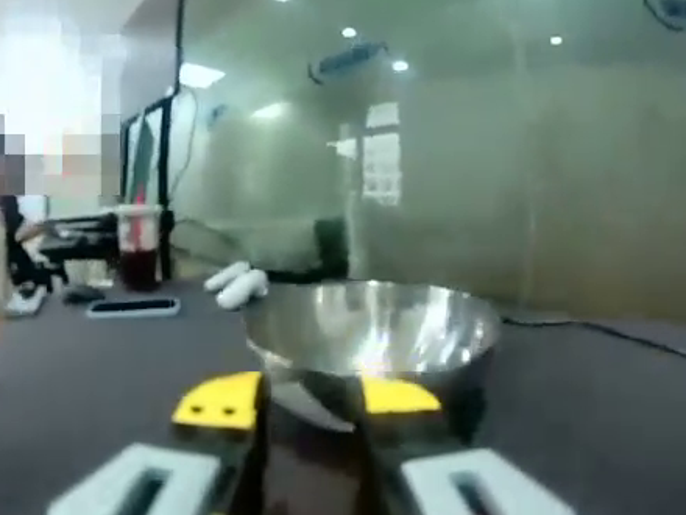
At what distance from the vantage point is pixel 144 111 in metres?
0.66

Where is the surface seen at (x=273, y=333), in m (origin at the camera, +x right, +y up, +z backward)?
(-0.058, -0.066, -0.273)

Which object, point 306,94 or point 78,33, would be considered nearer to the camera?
point 306,94

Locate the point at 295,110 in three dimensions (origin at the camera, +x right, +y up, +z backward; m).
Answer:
(-0.123, 0.395, -0.811)

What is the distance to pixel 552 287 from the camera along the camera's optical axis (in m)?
0.47

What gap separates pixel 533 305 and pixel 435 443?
534mm

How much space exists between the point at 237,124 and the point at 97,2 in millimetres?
2072

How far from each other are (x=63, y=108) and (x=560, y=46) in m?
2.83

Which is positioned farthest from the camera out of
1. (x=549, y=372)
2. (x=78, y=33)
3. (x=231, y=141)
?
(x=78, y=33)

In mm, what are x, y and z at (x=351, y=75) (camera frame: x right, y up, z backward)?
(28, 418, -678)

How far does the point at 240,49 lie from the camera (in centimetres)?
93.8

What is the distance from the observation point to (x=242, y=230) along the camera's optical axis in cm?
104.7

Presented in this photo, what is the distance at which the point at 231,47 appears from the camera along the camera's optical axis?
972mm

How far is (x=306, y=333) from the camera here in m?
0.30

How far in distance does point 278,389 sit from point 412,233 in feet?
1.69

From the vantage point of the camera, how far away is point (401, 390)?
0.328 ft

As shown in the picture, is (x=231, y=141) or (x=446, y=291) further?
(x=231, y=141)

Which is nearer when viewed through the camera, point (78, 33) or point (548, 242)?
point (548, 242)

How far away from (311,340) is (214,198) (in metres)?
1.01

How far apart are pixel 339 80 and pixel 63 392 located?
31.23 inches

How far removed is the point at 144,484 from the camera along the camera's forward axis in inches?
1.77

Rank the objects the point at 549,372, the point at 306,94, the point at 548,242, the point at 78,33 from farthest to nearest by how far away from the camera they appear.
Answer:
the point at 78,33, the point at 306,94, the point at 548,242, the point at 549,372

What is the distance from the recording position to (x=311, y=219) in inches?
33.02
